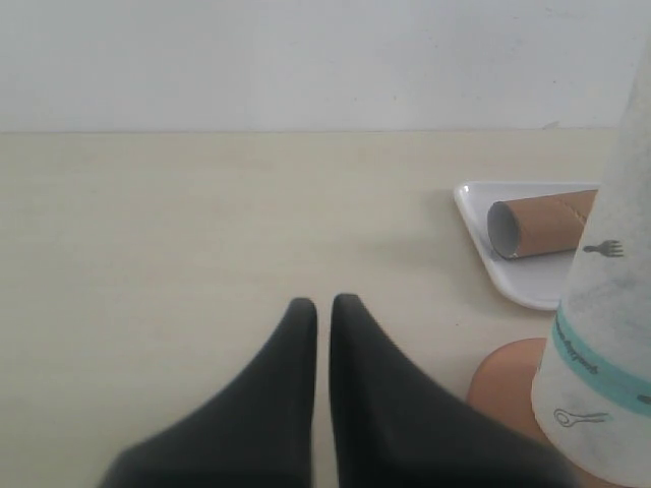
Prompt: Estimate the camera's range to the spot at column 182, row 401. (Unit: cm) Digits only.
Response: 32.3

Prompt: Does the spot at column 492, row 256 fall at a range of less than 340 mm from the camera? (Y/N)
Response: N.

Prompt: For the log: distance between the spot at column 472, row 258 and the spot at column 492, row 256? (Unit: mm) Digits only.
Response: 18

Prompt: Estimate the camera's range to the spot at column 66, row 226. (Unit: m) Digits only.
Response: 0.492

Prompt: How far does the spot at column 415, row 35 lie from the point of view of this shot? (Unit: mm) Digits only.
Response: 629

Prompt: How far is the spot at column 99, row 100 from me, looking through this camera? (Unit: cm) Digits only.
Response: 66.7

